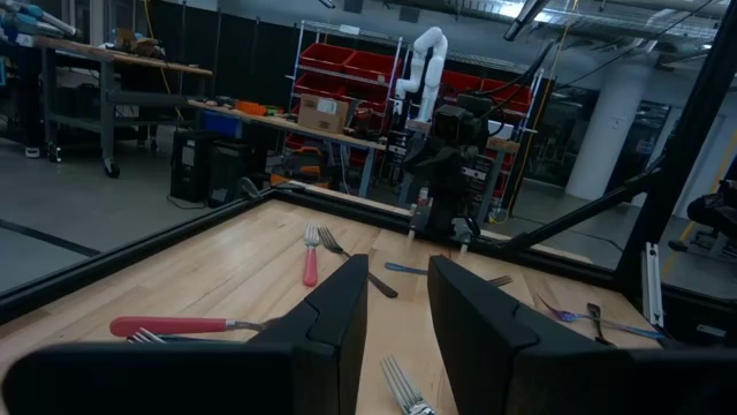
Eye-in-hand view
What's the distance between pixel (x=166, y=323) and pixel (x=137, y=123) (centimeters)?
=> around 379.4 cm
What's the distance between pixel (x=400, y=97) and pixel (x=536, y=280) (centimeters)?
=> around 223.6 cm
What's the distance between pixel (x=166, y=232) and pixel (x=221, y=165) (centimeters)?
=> around 257.4 cm
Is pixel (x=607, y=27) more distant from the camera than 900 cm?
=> no
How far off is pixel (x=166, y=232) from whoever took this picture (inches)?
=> around 20.6 in
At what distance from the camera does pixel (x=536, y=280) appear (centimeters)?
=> around 67.4 cm
